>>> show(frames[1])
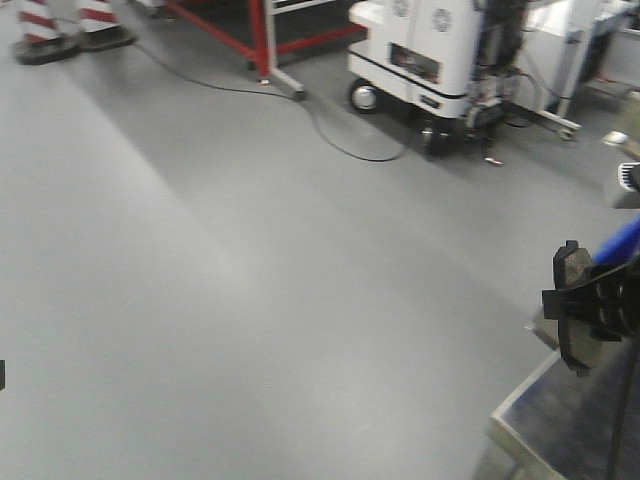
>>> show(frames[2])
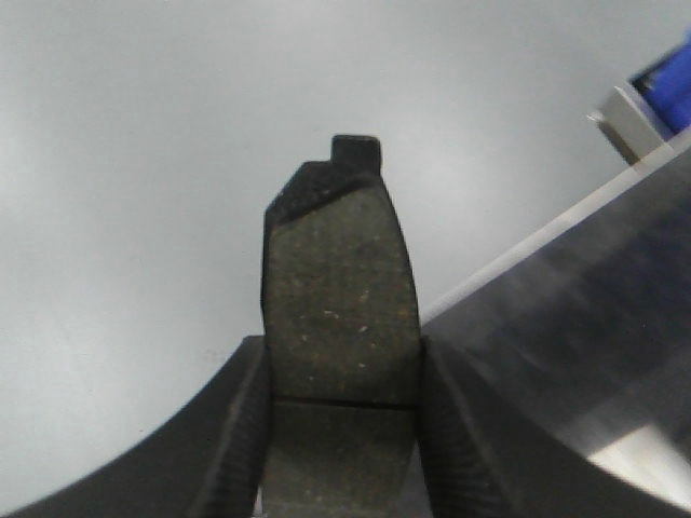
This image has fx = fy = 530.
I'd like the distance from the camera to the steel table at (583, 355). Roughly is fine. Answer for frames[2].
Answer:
The depth is 342 millimeters.
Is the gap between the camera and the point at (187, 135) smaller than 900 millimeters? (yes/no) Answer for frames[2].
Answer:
no
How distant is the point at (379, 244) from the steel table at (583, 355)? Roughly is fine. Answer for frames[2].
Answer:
~278 millimeters
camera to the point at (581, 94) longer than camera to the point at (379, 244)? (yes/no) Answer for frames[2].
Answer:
yes
